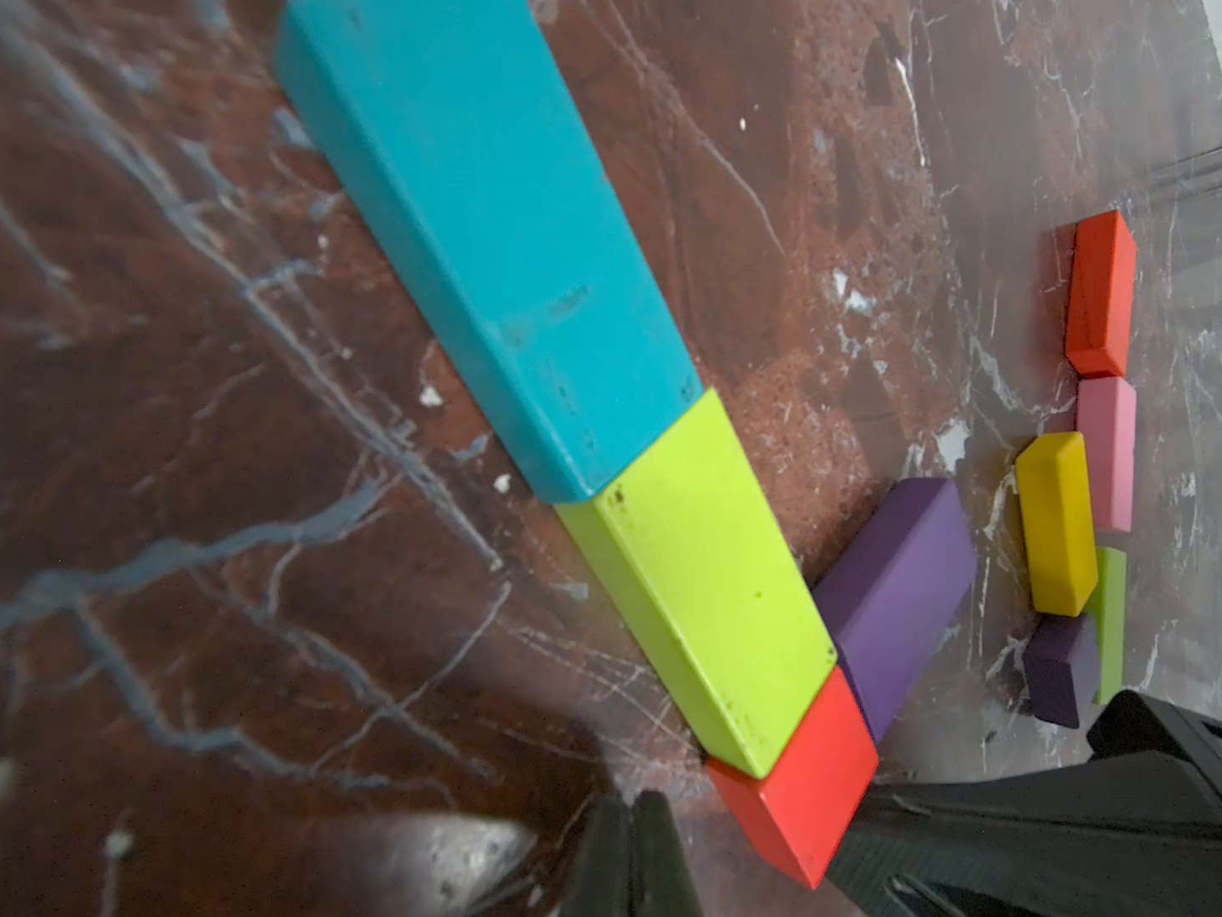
A gripper closing on the lime bar at (703, 577) needs an opening of about 3.2 cm.
The estimate for the length of the yellow bar at (1056, 523) is 6.4 cm.
Of the red cube and the yellow bar at (1056, 523), the more distant from the viewpoint is the yellow bar.
Between the lime bar at (703, 577) and the teal bar at (494, 227), the more distant from the lens is the lime bar.
